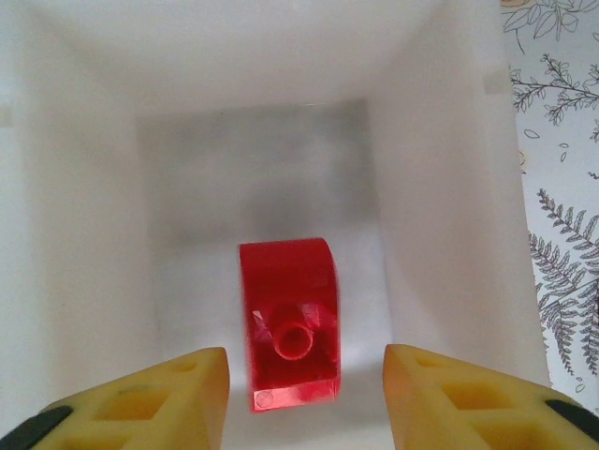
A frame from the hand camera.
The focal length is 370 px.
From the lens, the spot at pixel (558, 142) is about 17.7 centimeters away.
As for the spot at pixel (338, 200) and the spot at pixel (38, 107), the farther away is the spot at pixel (338, 200).
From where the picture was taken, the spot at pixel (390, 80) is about 13.2 centimeters away.
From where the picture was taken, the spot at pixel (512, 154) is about 9.0 centimeters away.
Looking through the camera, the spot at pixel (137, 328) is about 12.2 centimeters away.
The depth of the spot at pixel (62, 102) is 8.6 centimeters.
